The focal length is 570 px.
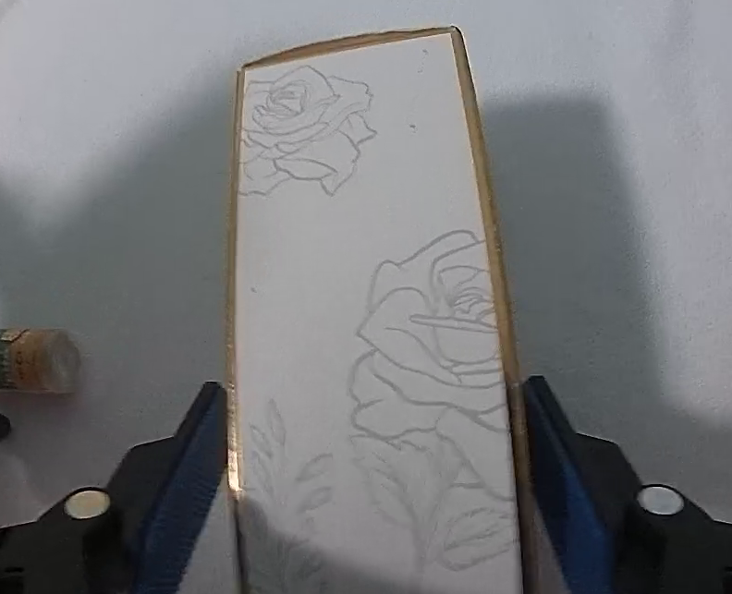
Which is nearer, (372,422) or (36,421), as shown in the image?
(372,422)

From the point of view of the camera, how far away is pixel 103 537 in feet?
0.23

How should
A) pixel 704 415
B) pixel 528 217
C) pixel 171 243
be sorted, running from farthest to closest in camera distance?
pixel 171 243 → pixel 528 217 → pixel 704 415

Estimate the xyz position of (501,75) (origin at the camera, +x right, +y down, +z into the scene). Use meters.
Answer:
(0.040, -0.064, 0.153)

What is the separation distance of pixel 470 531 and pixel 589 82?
12.8 cm

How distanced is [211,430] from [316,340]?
0.99 inches

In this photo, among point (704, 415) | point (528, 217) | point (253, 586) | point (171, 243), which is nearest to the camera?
point (253, 586)

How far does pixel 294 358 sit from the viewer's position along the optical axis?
93 millimetres

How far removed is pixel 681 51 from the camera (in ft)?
0.47

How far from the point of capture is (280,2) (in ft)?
0.58

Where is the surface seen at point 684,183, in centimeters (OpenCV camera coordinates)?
(8.6, -2.9, 13.4)

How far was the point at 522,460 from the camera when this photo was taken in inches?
3.24

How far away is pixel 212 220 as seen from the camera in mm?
160

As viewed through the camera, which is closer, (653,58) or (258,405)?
(258,405)

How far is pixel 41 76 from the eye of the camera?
19.8 cm

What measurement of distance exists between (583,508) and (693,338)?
0.07 metres

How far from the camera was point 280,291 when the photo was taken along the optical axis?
0.315 ft

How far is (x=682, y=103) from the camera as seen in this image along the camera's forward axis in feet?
0.46

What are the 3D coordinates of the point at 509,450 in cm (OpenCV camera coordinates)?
(2.2, 2.3, 8.2)

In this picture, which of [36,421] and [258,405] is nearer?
[258,405]

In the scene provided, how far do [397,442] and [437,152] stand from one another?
50mm

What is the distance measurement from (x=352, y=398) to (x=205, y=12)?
6.48 inches
